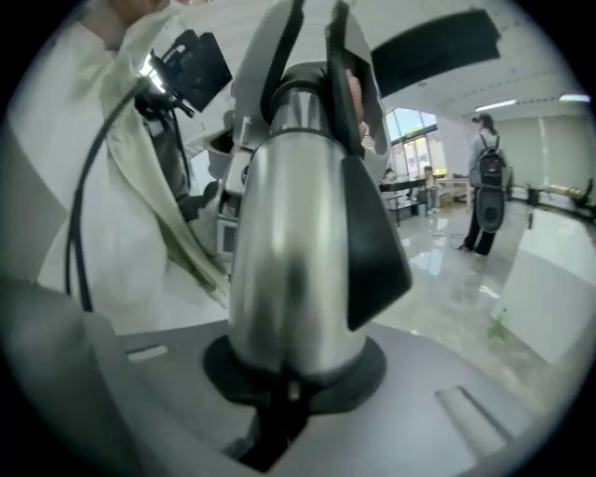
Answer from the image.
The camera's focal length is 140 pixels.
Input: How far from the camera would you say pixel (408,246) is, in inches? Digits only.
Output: 69.5
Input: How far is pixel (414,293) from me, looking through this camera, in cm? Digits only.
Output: 101.4
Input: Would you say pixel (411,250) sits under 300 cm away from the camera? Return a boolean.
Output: true
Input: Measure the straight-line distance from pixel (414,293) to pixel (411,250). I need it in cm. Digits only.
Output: 89.3
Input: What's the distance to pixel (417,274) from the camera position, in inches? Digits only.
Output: 48.0
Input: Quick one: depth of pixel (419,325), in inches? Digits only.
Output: 29.0
